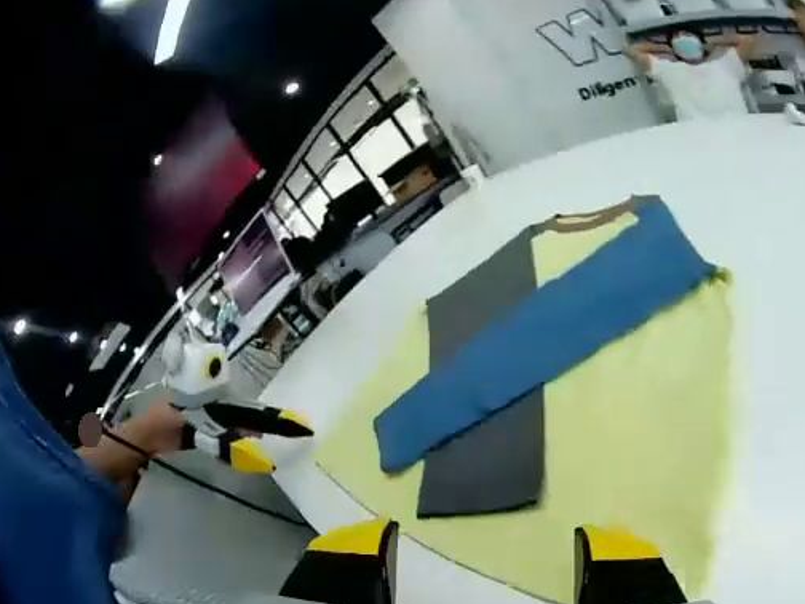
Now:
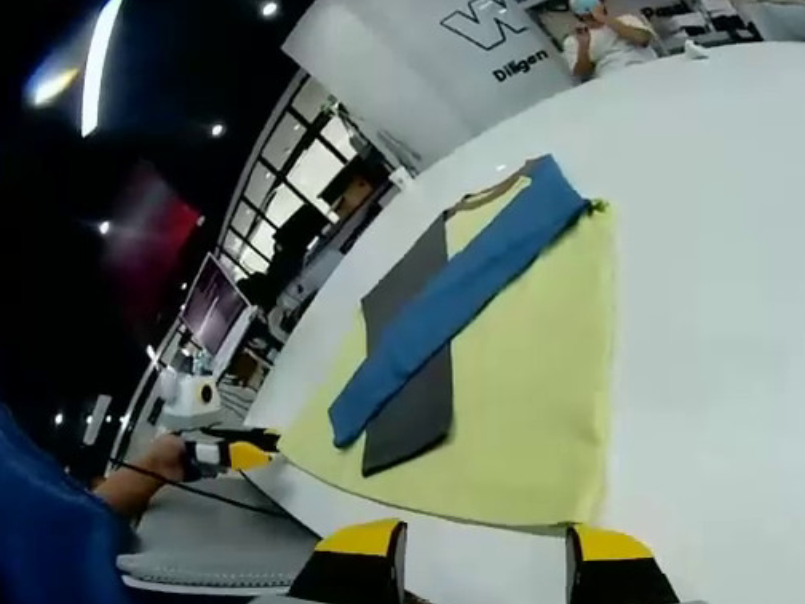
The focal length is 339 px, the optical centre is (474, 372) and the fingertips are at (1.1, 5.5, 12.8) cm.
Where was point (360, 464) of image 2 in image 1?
[414, 500]
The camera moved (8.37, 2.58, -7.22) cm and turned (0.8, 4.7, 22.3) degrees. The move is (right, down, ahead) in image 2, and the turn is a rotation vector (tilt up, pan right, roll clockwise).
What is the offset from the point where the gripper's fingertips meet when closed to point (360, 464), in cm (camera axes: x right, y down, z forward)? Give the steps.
In image 1: (414, 500)
Lens distortion: too large to triangulate
Estimated depth ≈ 25.3 cm
Right of the camera ≈ -9.1 cm
Down from the camera ≈ 7.4 cm
From the fingertips = (right, down, depth) - fingertips = (-9.1, 7.4, 25.3) - (1.1, 5.5, 12.8) = (-10.2, 1.9, 12.5) cm
Between the fingers? no
